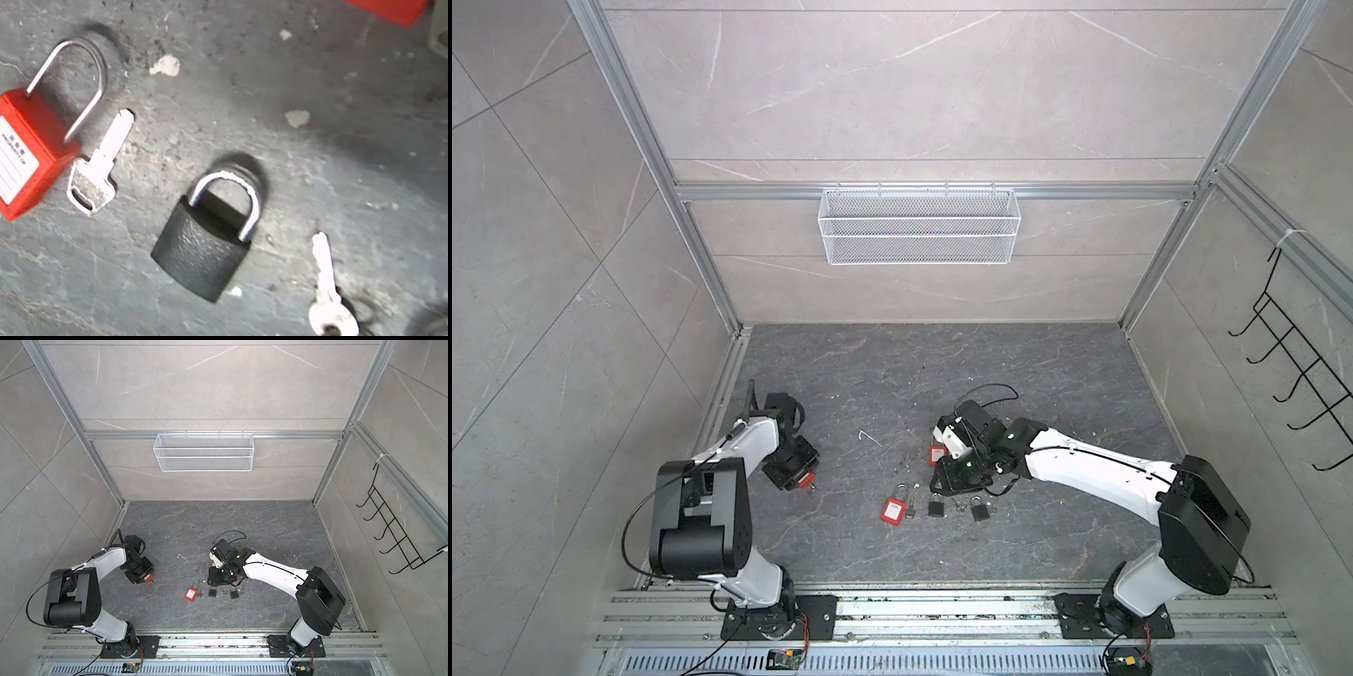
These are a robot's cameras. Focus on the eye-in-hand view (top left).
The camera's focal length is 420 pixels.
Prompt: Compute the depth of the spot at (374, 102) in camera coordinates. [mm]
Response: 150mm

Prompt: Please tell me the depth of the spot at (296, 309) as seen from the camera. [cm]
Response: 17.9cm

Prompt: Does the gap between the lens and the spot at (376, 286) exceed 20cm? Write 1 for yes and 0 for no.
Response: 0

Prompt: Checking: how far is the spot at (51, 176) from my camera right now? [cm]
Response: 17.8cm

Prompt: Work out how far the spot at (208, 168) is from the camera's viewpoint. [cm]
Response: 17.2cm

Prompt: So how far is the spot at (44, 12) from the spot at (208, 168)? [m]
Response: 0.096m

